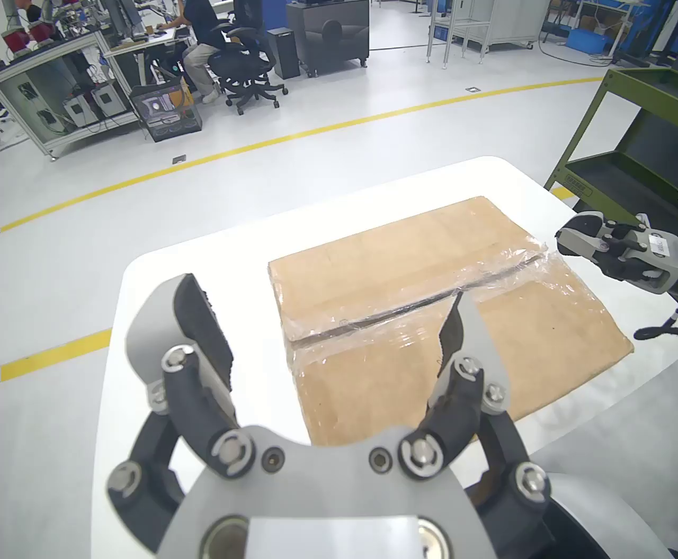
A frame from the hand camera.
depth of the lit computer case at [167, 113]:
7.5 feet
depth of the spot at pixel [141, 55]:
6.9 feet
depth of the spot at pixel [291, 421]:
1.2 feet
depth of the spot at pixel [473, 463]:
1.0 feet
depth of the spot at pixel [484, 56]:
10.6 feet
